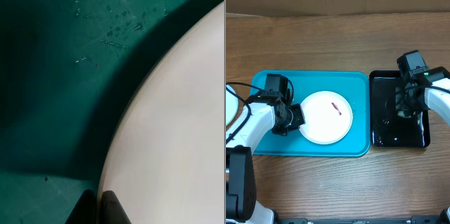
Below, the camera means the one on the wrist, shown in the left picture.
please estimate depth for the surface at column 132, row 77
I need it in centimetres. Approximately 9.8 cm.
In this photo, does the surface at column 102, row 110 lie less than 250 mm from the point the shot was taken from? yes
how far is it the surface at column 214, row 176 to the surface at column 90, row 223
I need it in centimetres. Approximately 7.9 cm.
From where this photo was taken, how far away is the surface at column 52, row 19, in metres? 0.084 m, roughly.
